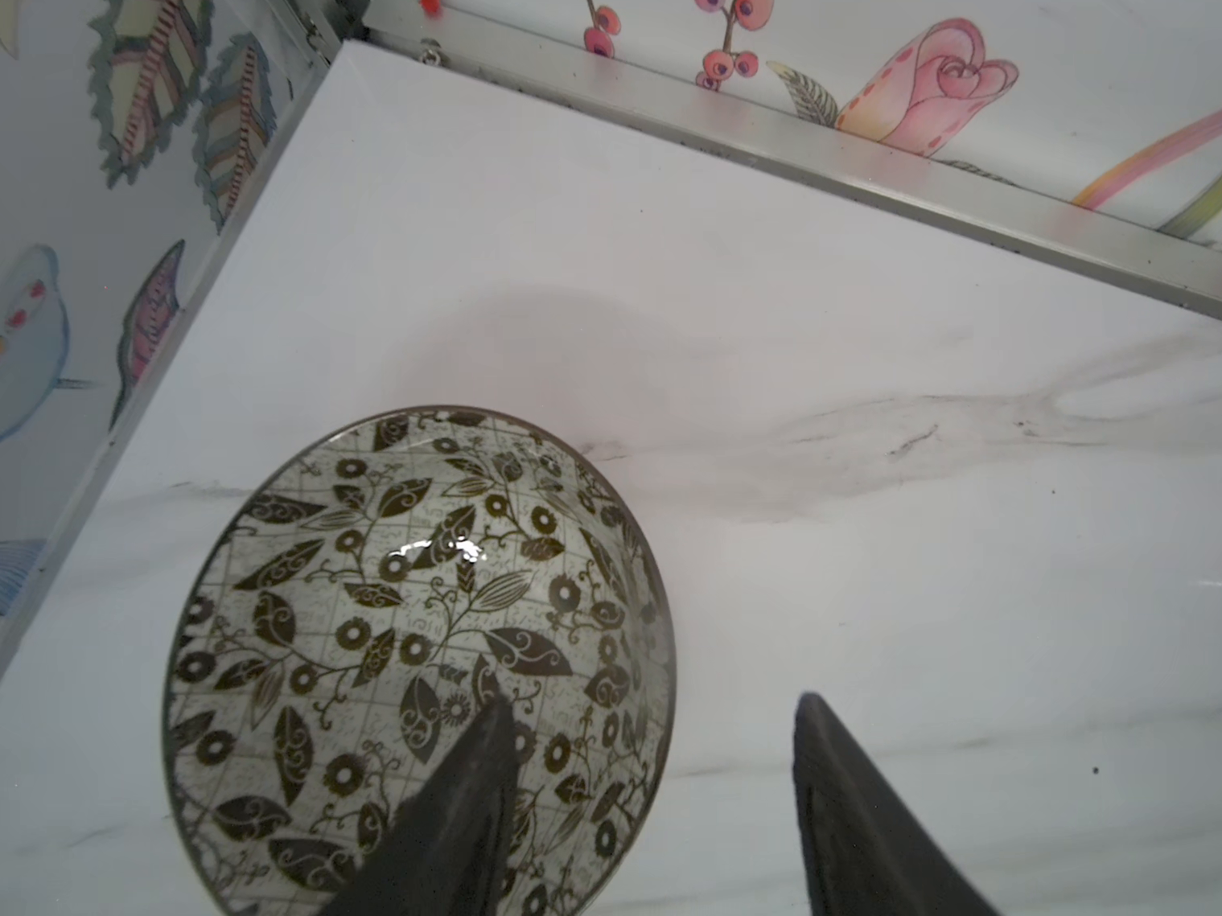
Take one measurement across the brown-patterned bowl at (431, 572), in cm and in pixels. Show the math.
Actual size ≈ 11.7 cm
Edge pixels: (170, 661), (672, 661)
Size in the image = 672 - 170 = 502 px
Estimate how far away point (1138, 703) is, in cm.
17.8
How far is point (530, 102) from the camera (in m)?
0.23
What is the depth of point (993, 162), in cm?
23.9
